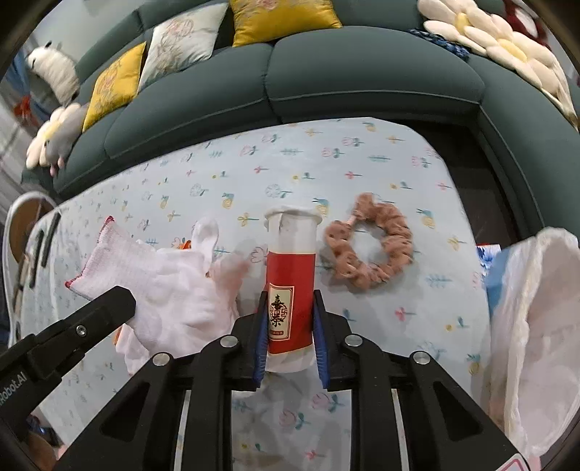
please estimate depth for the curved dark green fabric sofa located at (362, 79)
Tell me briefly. The camera is 45.7 centimeters from the curved dark green fabric sofa located at (362, 79).
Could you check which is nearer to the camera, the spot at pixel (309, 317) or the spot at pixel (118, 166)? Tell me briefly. It looks like the spot at pixel (309, 317) is nearer.
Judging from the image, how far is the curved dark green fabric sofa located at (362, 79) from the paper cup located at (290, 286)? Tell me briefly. Around 60.8 centimeters, point to point.
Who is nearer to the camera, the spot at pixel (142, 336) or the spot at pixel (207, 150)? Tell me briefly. The spot at pixel (142, 336) sits closer.
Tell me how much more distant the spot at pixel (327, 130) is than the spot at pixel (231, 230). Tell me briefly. By about 3.4 centimeters.
